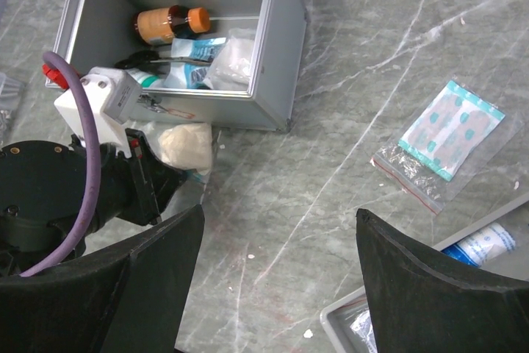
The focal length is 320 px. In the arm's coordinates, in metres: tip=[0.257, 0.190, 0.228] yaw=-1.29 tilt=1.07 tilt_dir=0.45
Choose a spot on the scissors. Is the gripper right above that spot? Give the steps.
Scissors: pixel (146, 56)
Spot straight below the gripper: (345, 225)
Offset right in the picture ~ -0.262 m
Offset up in the picture ~ 0.232 m
Picture right, in the arm's axes = (cos(yaw), sin(yaw)) = (cos(-1.29), sin(-1.29)) = (0.277, -0.961)
Picture up, in the arm's axes = (-sin(yaw), cos(yaw)) = (0.961, 0.277)
Move = offset right * picture right + offset up * picture up = -0.262 * (0.277, -0.961) + 0.232 * (0.961, 0.277) = (0.150, 0.316) m
Target = tip + move = (0.257, 0.190) + (0.150, 0.316) = (0.407, 0.506) m
Length of the move = sqrt(0.150**2 + 0.316**2) = 0.350 m
Lined up (within 0.02 m)? 0.350 >= 0.02, so no
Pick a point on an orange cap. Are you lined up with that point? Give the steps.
Orange cap: pixel (200, 22)
Spot straight below the gripper: (345, 225)
Offset right in the picture ~ -0.169 m
Offset up in the picture ~ 0.256 m
Picture right, in the arm's axes = (cos(yaw), sin(yaw)) = (cos(-1.29), sin(-1.29)) = (0.277, -0.961)
Picture up, in the arm's axes = (-sin(yaw), cos(yaw)) = (0.961, 0.277)
Move = offset right * picture right + offset up * picture up = -0.169 * (0.277, -0.961) + 0.256 * (0.961, 0.277) = (0.199, 0.233) m
Target = tip + move = (0.257, 0.190) + (0.199, 0.233) = (0.456, 0.423) m
Length of the move = sqrt(0.199**2 + 0.233**2) = 0.306 m
Lined up (within 0.02 m)? 0.306 >= 0.02, so no
